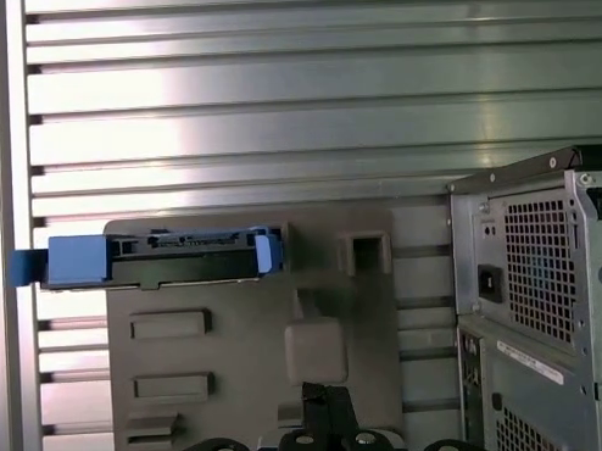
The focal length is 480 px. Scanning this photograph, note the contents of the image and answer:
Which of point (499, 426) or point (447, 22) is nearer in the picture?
point (499, 426)

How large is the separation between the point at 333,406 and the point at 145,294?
0.840 ft

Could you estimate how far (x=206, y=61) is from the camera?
37.5 cm

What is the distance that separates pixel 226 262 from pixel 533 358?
16.8cm

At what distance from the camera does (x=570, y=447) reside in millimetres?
225

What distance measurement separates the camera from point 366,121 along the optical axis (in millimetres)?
377

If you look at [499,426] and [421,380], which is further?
[421,380]

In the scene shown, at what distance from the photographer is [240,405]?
0.363 meters

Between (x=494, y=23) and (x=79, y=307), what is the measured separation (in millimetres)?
395

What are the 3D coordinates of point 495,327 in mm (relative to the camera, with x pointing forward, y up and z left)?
(322, -68, -129)

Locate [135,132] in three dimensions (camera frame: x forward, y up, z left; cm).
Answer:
(37.2, 7.3, 12.9)

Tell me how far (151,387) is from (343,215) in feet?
0.625

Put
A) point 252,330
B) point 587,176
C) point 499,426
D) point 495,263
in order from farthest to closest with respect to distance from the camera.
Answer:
1. point 252,330
2. point 495,263
3. point 499,426
4. point 587,176

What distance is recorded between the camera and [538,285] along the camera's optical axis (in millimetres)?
274

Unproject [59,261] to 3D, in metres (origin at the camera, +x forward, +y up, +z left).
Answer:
(0.210, -0.016, 0.106)

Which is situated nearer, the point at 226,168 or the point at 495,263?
the point at 495,263

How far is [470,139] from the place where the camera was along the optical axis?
0.379 metres

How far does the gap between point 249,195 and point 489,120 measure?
0.653 feet

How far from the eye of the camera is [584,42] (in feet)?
1.259

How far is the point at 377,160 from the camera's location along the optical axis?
377 mm

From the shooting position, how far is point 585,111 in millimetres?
383

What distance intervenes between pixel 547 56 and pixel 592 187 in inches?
8.71

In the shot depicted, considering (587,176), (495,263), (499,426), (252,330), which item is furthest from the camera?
(252,330)
